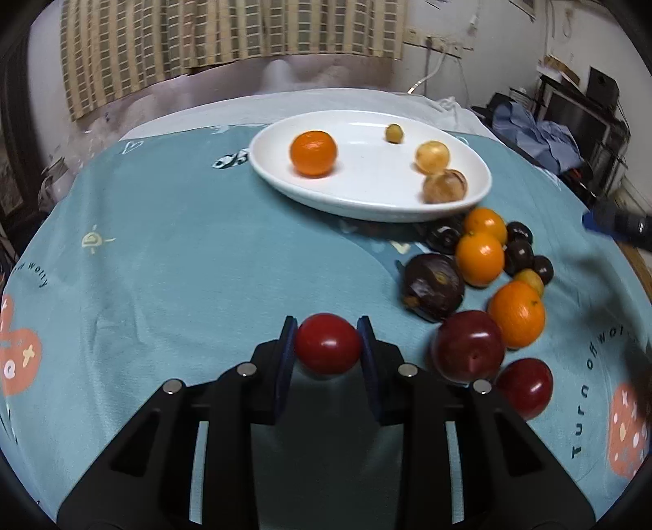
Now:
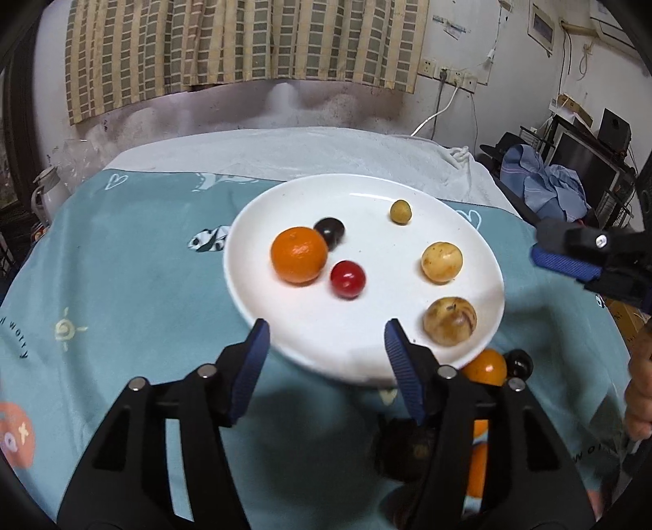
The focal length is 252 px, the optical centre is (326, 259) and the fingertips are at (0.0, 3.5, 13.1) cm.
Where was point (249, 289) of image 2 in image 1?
[274, 177]
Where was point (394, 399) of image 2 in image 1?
[408, 249]
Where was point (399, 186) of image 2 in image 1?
[392, 117]
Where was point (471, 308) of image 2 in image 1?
[460, 173]
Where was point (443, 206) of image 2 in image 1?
[432, 128]
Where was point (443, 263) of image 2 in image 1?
[433, 154]
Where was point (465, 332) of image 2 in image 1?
[458, 189]
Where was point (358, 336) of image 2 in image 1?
[369, 203]
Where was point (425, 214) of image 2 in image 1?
[416, 135]
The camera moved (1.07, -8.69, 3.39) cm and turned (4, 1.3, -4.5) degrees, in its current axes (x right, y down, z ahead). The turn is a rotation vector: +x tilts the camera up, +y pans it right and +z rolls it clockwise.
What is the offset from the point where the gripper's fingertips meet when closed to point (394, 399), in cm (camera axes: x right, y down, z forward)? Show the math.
Match in image 1: (408, 249)
Lens distortion: too large to triangulate
Depth by eye ≈ 15.0 cm
Right of the camera ≈ 4.8 cm
Down from the camera ≈ 9.7 cm
From the fingertips = (right, down, depth) - fingertips = (4.8, 9.7, 15.0) - (0.0, 3.5, 13.1) = (4.8, 6.2, 1.9) cm
Is that point where the fingertips would close? no
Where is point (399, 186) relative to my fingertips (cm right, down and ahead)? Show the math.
Match in image 1: (392, 117)
Lens distortion: too large to triangulate
Depth by eye ≈ 30.2 cm
Right of the camera ≈ 9.4 cm
Down from the camera ≈ -9.2 cm
From the fingertips = (right, down, depth) - fingertips = (9.4, -9.2, 30.2) - (0.0, 3.5, 13.1) = (9.4, -12.7, 17.1) cm
Is that point where the fingertips would close? no
